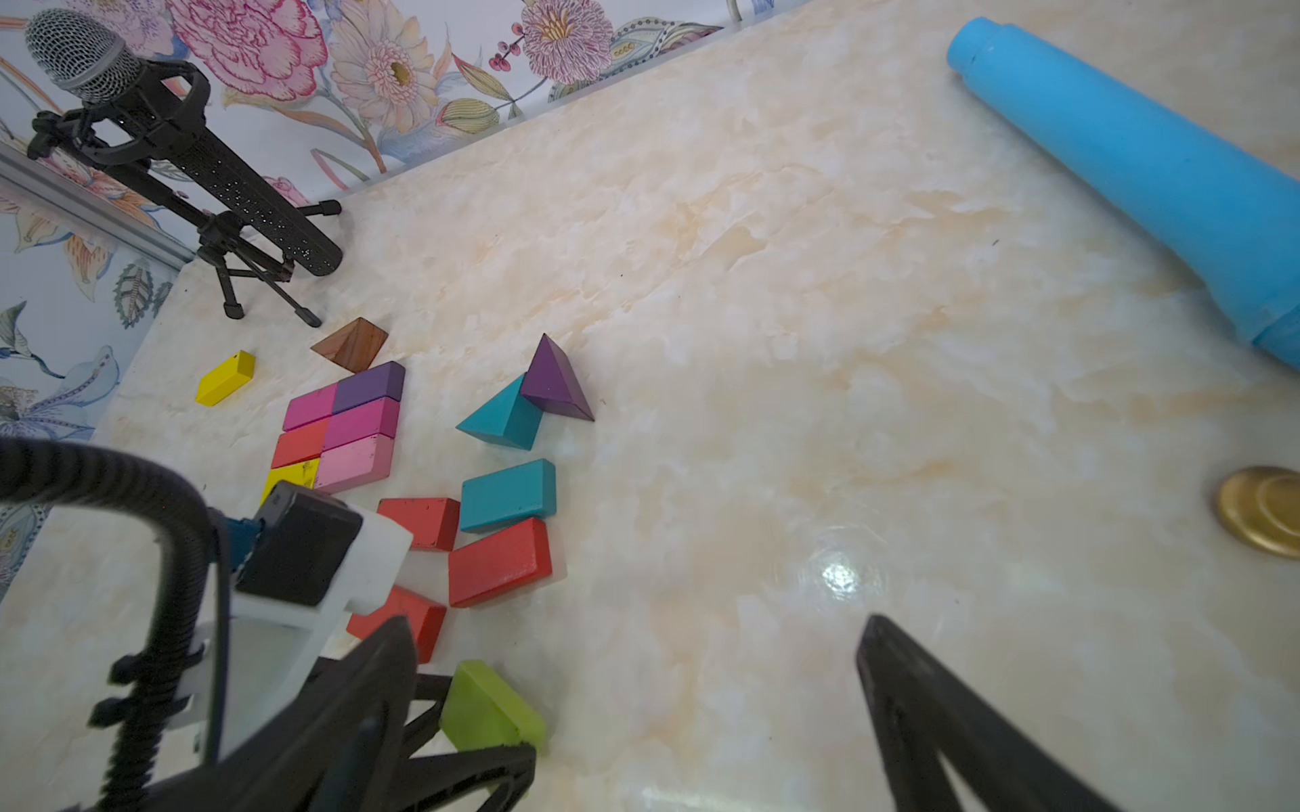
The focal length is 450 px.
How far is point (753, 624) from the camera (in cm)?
21.3
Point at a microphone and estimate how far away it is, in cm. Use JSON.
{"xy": [210, 168], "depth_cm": 38.4}
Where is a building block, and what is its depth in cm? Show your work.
Location: (507, 495)
Edges: (460, 511), (556, 485)
Size in the image = √((556 - 460)² + (511 - 485)²) = 99 px
True size ≈ 6.4 cm
Depth = focal length × true size / size in the image = 450 × 6.4 / 99 = 29.1 cm
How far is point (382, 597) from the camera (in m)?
0.166
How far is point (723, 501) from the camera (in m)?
0.241
